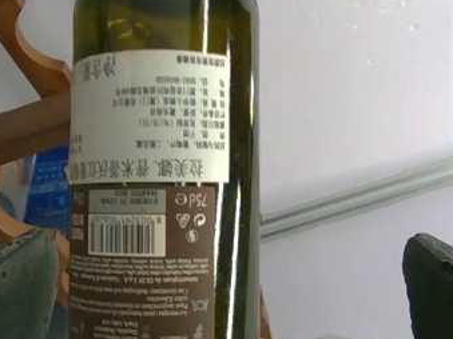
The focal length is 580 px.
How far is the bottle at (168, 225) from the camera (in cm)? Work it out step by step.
True size ≈ 6.7 cm
Endpoints: (71, 225), (257, 225)
Size in the image = 257 − 71 = 186 px
Distance = focal length × true size / size in the image = 580 × 6.7 / 186 = 20.9 cm
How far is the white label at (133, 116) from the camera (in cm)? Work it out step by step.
True size ≈ 5.6 cm
Endpoints: (71, 116), (227, 116)
Size in the image = 227 − 71 = 156 px
Distance = focal length × true size / size in the image = 580 × 5.6 / 156 = 20.8 cm
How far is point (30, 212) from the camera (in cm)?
63.0
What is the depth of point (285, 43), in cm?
69.5
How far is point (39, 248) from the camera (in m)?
0.138
